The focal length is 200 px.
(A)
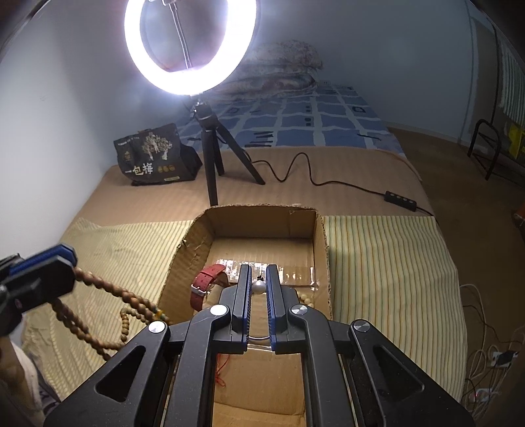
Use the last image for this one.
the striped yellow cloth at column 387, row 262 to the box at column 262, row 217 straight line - 19 cm.
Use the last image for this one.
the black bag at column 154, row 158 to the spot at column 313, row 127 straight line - 50 cm.
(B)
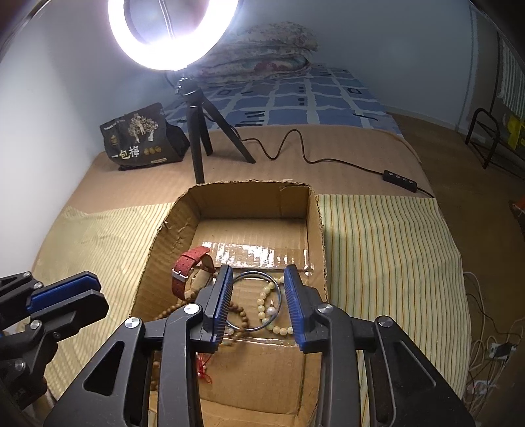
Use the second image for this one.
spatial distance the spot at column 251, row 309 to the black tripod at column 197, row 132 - 27 cm.
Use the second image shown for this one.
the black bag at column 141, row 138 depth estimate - 39 cm.
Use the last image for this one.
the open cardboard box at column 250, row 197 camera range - 25 cm.
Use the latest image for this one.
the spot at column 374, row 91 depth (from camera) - 110 cm.
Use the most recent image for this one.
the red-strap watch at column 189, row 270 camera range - 18 cm.
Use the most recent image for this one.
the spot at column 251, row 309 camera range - 20 cm.
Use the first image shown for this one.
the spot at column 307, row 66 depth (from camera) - 75 cm.
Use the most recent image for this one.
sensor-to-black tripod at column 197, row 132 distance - 29 cm.
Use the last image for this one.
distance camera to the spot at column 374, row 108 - 53 cm.
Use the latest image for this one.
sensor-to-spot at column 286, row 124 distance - 48 cm.
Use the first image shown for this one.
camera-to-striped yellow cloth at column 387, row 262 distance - 24 cm.
